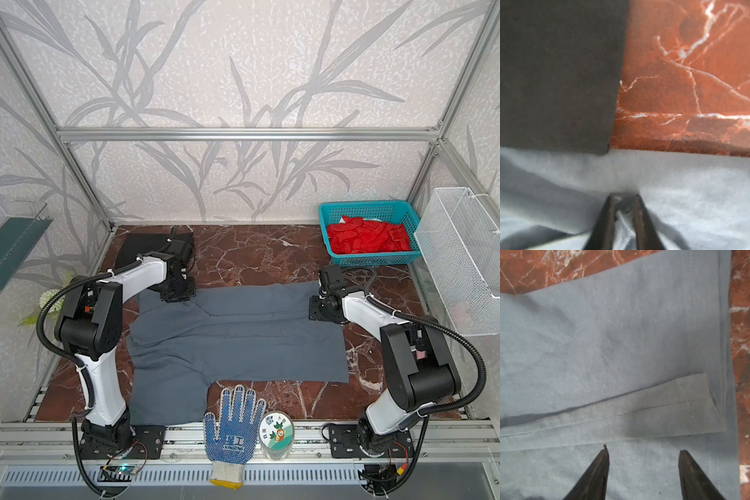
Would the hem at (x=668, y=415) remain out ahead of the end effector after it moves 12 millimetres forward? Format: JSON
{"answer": true}
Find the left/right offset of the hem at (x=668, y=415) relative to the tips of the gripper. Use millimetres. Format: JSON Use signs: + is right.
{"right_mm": 22}
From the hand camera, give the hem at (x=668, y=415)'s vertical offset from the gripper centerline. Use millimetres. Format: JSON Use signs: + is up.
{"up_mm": 11}
